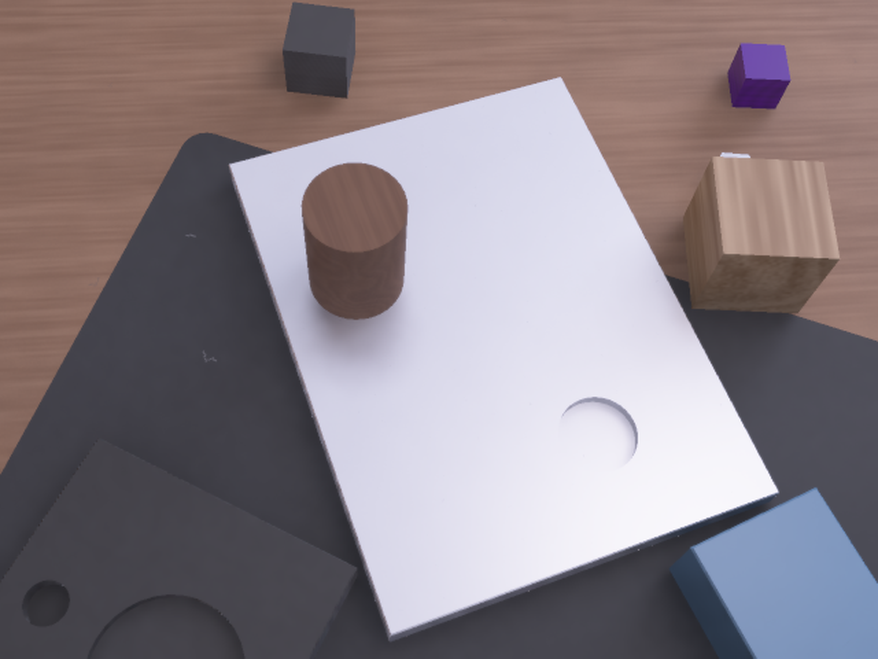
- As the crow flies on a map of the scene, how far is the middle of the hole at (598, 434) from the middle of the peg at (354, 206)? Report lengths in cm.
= 10.9
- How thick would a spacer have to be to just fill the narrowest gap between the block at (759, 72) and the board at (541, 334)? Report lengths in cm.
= 7.1
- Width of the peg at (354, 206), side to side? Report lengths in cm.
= 3.6
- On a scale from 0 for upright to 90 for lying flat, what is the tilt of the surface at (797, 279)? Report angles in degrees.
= 0
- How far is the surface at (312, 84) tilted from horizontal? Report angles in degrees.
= 90
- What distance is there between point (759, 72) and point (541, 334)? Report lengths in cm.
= 15.8
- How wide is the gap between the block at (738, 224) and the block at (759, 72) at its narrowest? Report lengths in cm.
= 5.9
